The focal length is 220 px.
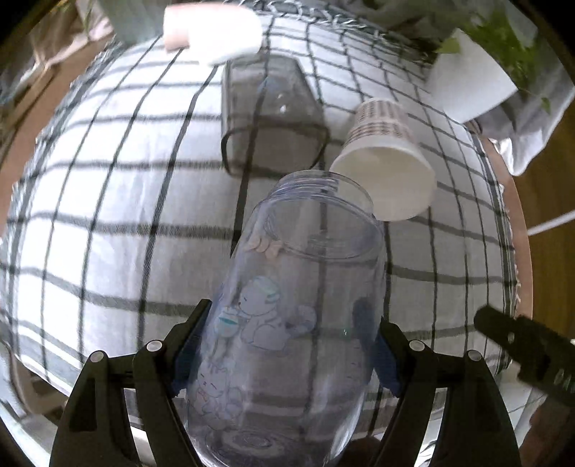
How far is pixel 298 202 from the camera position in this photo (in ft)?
0.286

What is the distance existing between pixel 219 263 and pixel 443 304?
0.658ft

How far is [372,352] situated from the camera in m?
0.077

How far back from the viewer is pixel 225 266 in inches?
5.50

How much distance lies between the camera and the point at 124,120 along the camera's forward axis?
14.7 cm

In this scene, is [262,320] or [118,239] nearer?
[262,320]

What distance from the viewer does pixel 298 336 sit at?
2.71 inches

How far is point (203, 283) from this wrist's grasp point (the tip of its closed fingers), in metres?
0.053

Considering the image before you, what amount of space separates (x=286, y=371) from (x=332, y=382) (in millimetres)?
18

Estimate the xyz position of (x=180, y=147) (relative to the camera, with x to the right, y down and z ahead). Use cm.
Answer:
(-8.5, -7.8, 15.2)

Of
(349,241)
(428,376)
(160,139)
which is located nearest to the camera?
(428,376)

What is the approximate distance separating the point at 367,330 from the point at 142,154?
0.646 feet

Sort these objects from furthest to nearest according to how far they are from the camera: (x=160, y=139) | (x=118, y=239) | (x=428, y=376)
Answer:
(x=160, y=139) > (x=118, y=239) > (x=428, y=376)

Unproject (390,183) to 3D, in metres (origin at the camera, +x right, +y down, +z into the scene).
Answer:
(0.068, -0.039, 0.128)

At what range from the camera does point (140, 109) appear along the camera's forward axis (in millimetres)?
153

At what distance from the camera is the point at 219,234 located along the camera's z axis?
0.143 metres

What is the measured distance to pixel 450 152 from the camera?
22.5cm

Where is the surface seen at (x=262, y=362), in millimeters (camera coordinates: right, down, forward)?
(-7, 39, 65)

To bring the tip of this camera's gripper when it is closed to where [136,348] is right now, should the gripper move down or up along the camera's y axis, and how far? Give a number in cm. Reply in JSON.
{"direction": "down", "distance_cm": 3.7}

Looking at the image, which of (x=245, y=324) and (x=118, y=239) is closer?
(x=245, y=324)

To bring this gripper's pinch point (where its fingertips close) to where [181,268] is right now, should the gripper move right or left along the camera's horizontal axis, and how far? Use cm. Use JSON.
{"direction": "left", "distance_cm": 6.8}

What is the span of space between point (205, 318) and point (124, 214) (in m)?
0.109

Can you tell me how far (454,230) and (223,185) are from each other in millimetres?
234

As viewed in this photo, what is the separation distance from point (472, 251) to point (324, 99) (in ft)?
0.786

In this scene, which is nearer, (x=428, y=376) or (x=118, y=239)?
(x=428, y=376)

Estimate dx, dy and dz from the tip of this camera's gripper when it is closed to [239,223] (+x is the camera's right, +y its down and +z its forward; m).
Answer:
(-0.031, -0.048, 0.017)

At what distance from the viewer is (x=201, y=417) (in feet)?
0.197
